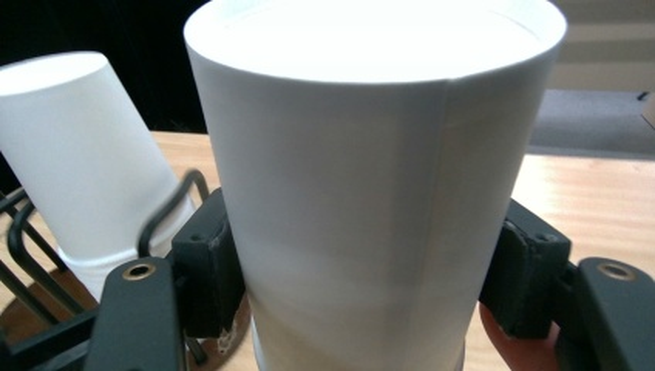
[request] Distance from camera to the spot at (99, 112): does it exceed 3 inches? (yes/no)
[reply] yes
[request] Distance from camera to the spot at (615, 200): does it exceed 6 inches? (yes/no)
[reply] yes
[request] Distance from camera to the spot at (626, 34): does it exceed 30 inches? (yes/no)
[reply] yes
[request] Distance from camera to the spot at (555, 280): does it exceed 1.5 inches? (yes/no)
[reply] yes
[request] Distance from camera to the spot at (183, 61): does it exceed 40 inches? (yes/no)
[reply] yes
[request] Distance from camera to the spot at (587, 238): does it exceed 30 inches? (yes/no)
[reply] no
